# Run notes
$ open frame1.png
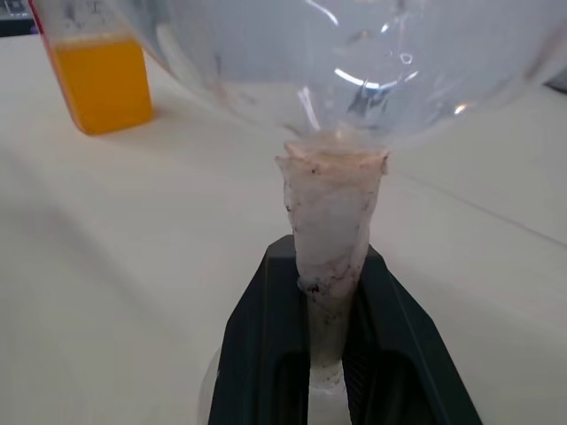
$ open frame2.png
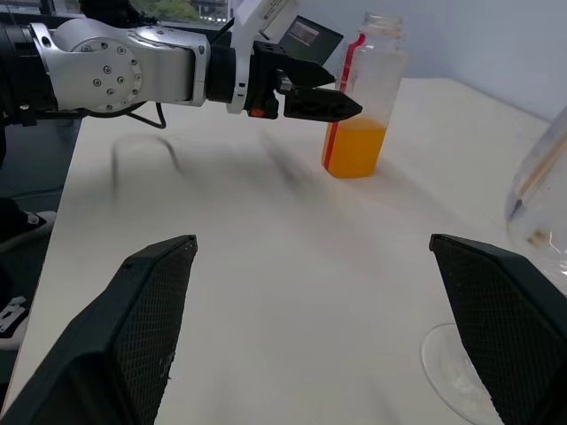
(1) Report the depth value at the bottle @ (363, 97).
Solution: 0.345 meters.
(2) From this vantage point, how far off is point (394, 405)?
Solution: 0.201 meters.
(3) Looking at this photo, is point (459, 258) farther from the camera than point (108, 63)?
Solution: No.
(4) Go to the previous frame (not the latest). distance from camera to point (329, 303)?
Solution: 0.065 meters.
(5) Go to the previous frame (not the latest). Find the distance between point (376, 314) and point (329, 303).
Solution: 0.009 meters.
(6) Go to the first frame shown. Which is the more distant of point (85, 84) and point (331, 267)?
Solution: Point (85, 84).
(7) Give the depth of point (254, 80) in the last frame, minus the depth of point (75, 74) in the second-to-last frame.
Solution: 0.076 meters.
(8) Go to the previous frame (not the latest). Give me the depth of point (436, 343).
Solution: 0.060 meters.
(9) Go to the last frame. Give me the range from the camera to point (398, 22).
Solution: 0.314 meters.
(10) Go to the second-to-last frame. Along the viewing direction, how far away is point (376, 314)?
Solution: 0.062 meters.
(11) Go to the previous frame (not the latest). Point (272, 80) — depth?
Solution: 0.076 meters.
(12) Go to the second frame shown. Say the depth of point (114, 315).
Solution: 0.062 meters.
